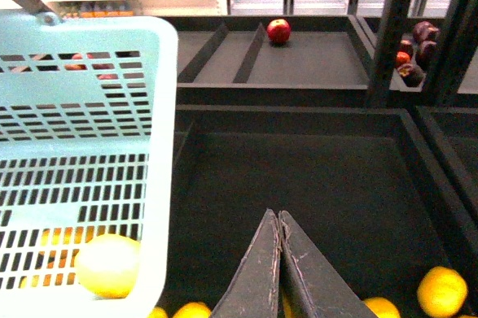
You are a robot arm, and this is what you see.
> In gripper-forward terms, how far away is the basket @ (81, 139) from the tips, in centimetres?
31.2
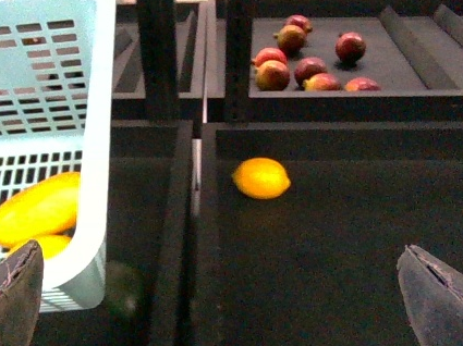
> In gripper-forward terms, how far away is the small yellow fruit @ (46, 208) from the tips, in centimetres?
26.6
